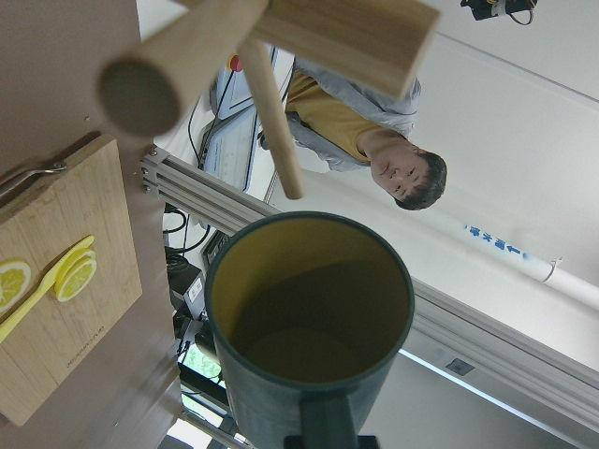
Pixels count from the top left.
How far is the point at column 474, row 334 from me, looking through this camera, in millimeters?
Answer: around 495 mm
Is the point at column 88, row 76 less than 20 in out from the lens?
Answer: yes
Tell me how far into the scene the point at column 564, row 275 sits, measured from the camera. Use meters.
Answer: around 2.435 m
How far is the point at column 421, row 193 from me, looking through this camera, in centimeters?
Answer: around 147.6 cm
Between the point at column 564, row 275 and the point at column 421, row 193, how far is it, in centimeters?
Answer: around 149.0 cm
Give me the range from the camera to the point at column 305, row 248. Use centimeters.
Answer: around 18.0 cm
